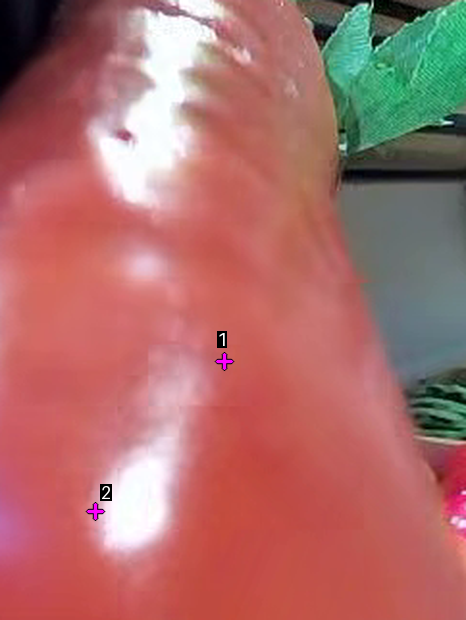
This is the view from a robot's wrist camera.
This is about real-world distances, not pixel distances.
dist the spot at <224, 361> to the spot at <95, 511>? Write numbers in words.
Twenty-two millimetres

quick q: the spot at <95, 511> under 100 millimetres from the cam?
Yes

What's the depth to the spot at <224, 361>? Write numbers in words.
Seventy millimetres

